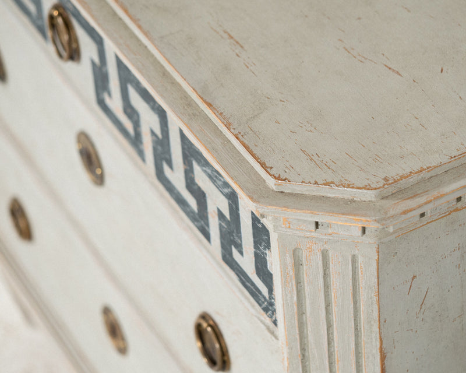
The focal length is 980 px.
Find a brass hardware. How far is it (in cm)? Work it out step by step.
Pixel: (63, 34)
Endpoints: (53, 5), (71, 60)
Size in the image = √((71 − 53)² + (60 − 5)²) = 58 px
Physical size ≈ 5.2 cm
Distance = focal length × physical size / size in the image = 980 × 5.2 / 58 = 87.9 cm
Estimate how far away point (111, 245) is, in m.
0.990
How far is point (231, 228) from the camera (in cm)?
73.9
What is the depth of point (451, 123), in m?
0.668
